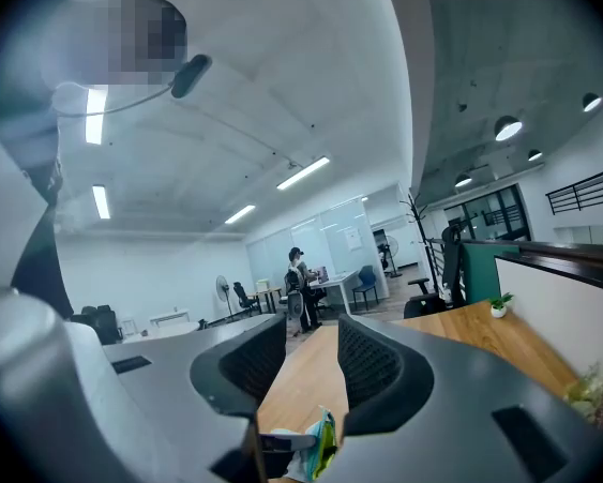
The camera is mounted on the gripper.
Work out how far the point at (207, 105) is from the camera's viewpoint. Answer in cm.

201 cm.

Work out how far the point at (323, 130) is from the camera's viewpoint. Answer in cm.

314 cm.

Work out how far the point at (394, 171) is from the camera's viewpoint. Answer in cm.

321 cm.

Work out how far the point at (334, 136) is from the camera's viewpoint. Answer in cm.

336 cm.

